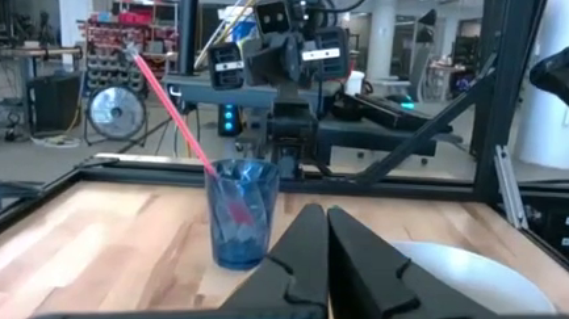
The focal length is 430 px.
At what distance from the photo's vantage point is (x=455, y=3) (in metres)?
3.509

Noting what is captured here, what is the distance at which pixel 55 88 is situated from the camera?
11.465 feet

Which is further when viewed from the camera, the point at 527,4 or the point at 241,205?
the point at 527,4

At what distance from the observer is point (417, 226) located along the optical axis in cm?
51.5

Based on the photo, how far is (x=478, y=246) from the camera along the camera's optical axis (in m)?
0.479

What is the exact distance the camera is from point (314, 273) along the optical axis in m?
0.070

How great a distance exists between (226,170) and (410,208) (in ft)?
0.834

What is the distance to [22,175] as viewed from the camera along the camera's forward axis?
9.033 ft

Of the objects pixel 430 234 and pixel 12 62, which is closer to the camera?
pixel 430 234

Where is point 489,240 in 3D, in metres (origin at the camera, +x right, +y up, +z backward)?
(0.238, -0.094, -0.489)

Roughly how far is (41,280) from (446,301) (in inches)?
16.57

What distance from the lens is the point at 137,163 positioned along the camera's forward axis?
2.175 ft

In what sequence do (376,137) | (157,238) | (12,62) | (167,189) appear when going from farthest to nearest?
(12,62) > (376,137) > (167,189) > (157,238)

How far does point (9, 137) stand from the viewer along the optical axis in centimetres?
333.3

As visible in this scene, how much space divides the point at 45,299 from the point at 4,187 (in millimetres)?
254

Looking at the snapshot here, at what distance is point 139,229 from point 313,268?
1.468 ft

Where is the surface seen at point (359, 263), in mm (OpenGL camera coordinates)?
(13, -18, -75)

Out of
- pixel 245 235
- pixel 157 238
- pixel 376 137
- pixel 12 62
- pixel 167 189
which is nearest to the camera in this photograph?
pixel 245 235

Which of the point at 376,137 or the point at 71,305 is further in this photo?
the point at 376,137

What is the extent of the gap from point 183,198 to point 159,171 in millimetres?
104

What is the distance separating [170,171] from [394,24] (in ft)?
10.457

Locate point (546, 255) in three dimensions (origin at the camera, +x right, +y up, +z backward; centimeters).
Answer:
(29.1, -10.6, -46.6)

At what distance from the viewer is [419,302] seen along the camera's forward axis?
0.199 ft
